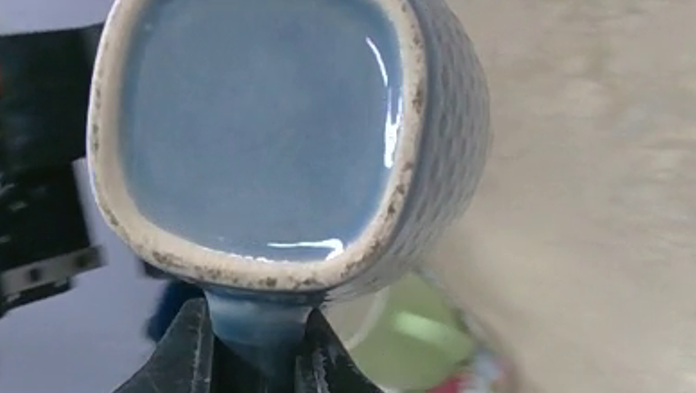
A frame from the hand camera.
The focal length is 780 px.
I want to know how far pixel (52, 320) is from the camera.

30.3 inches

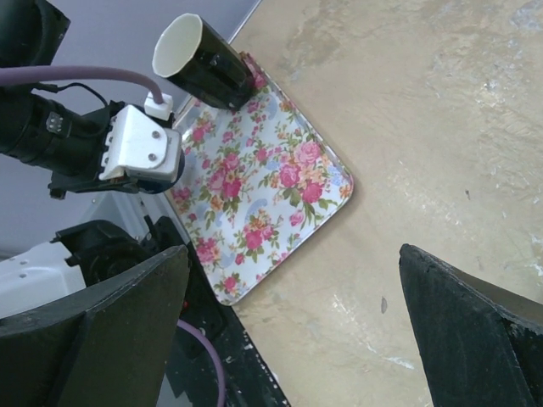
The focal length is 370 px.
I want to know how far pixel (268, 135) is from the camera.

18.4 inches

